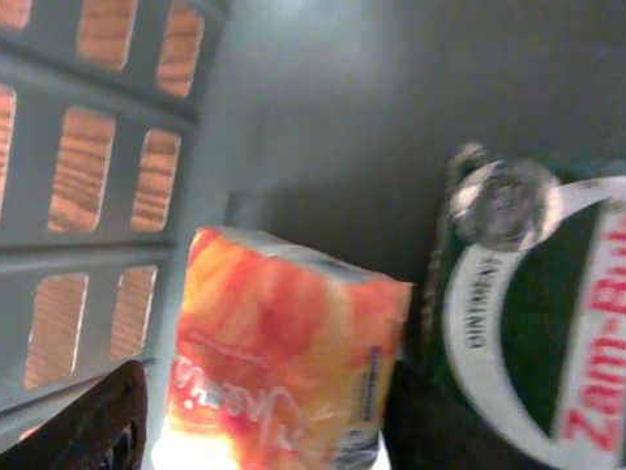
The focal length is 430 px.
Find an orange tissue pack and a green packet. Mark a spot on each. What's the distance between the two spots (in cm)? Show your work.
Orange tissue pack: at (292, 319), depth: about 8.0 cm
Green packet: at (548, 315), depth: about 8.1 cm
Offset across the image: about 4.9 cm
Depth offset = 8.1 - 8.0 = 0.1 cm
Total distance = sqrt(offset across the image^2 + depth offset^2) = sqrt(4.9^2 + 0.1^2) = 4.9 cm
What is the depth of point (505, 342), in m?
0.084
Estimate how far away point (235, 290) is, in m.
0.085
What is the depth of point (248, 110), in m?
0.119
